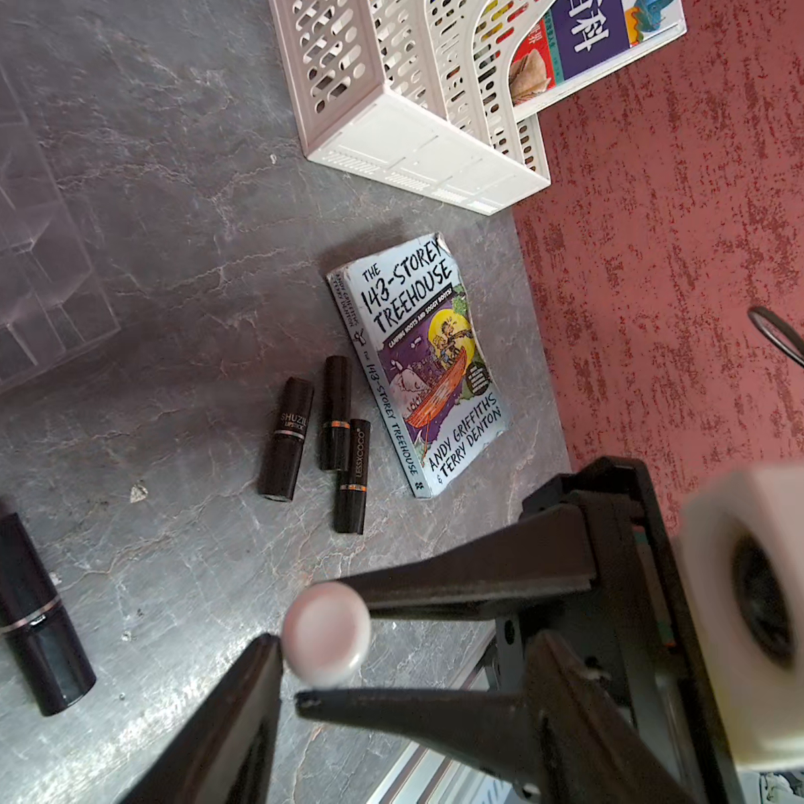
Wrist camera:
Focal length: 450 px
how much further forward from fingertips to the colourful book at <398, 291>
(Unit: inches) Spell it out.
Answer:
thirteen inches
